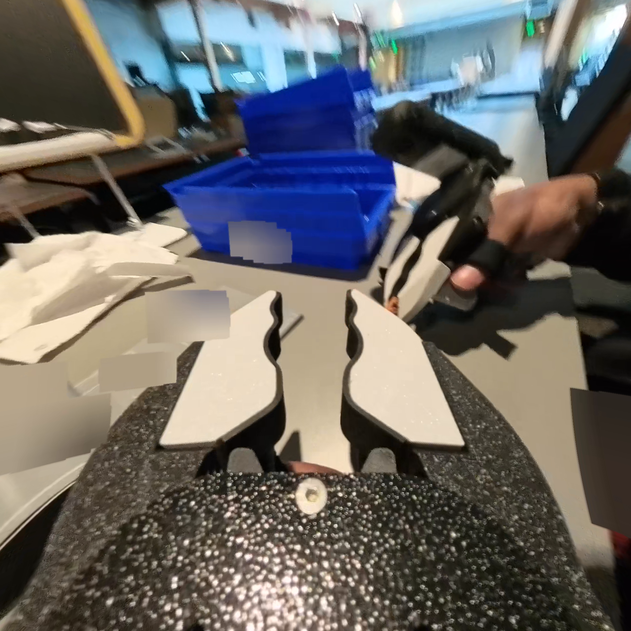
pixel (425,276)/pixel (481,428) farther from lens - pixel (425,276)
pixel (328,193) distance to camera - 28.8cm
pixel (155,158) z distance from camera - 154.4cm
pixel (521,393) vs pixel (624,325) closest - pixel (521,393)
pixel (155,158) distance from pixel (624,325) - 201.7cm
true distance pixel (328,193) to pixel (481,428) - 27.6cm
